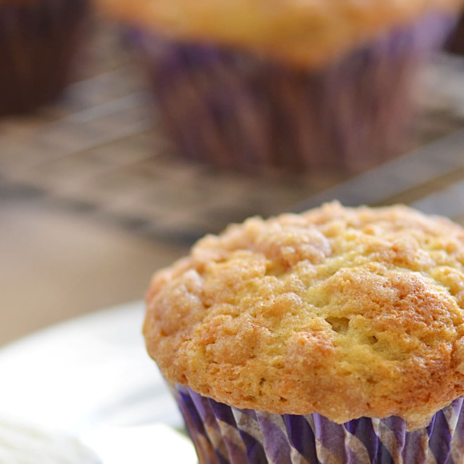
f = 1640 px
If I'm looking through this camera, how far away is the paper muffin liner at pixel (288,101), in cm? Reply in plain English. 39.7 cm or so.
